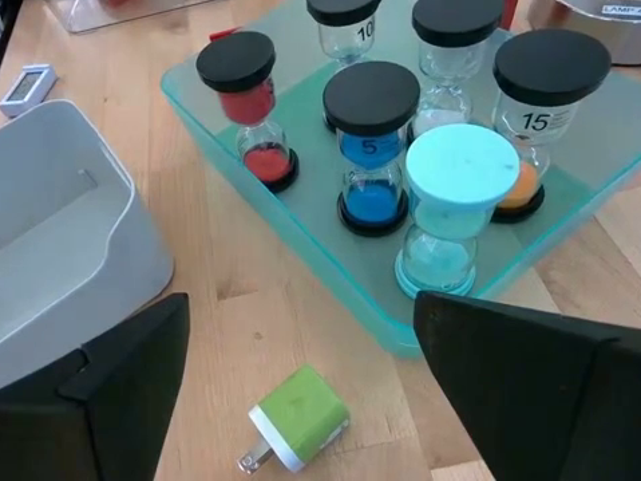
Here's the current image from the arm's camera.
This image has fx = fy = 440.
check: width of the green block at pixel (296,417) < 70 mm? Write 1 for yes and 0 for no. 1
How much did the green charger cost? Can't tell from the photo.
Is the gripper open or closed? It's open.
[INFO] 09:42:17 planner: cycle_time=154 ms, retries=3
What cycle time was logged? The logged cycle time was 154 ms.
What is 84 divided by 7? It's 12.
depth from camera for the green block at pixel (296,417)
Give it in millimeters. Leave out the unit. 202
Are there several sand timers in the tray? Yes, the tray holds several sand timers.
